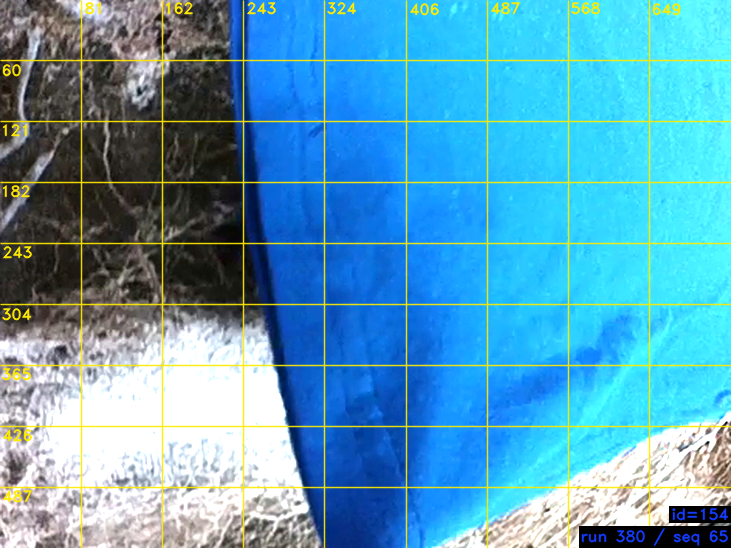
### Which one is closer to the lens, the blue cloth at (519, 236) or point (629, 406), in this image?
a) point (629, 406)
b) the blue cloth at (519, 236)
b)

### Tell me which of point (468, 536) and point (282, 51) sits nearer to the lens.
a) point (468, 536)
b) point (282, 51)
b)

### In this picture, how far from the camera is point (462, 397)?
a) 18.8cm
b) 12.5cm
a)

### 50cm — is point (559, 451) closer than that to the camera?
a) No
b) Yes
b)

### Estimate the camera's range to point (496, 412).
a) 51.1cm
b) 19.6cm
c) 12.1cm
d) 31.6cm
b)

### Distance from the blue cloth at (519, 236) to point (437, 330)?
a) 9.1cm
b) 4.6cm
b)

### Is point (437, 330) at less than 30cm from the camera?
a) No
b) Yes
b)

